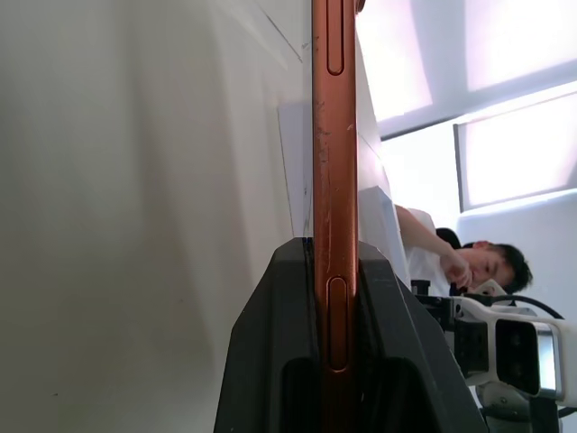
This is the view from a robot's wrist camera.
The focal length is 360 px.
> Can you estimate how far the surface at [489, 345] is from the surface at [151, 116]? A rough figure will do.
10 inches
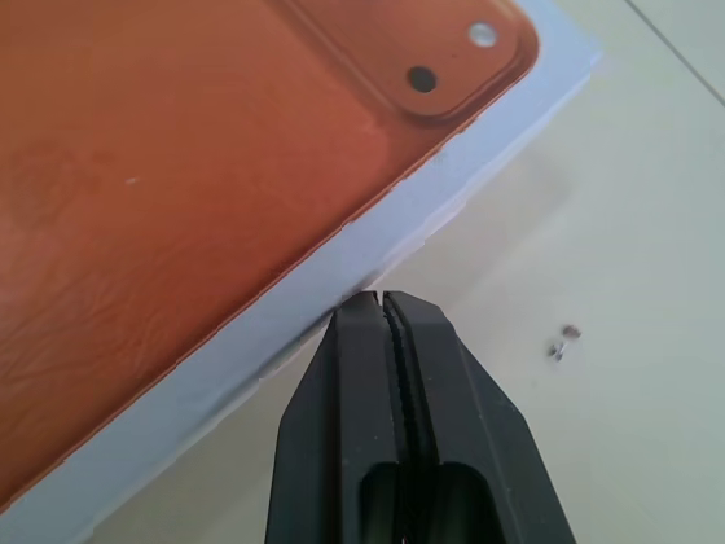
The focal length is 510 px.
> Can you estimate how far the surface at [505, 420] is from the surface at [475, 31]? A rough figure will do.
3 inches
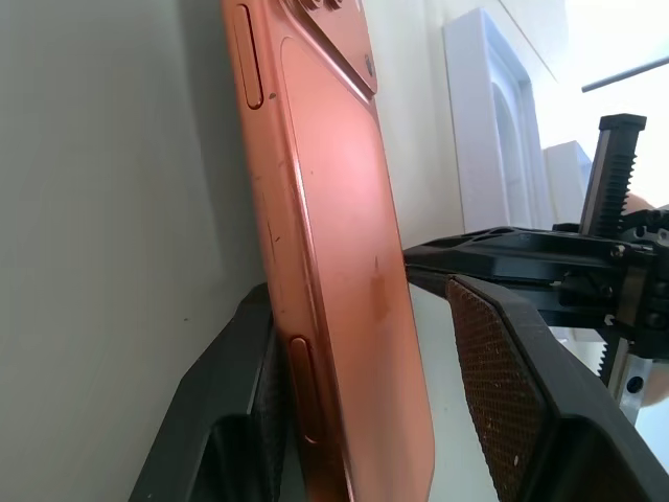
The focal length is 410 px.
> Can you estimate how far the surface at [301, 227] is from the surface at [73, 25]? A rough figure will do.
2 inches
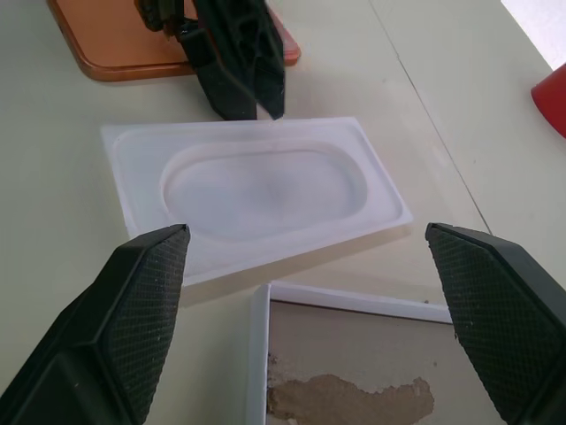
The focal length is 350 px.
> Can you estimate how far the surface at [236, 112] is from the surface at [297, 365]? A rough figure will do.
6 inches
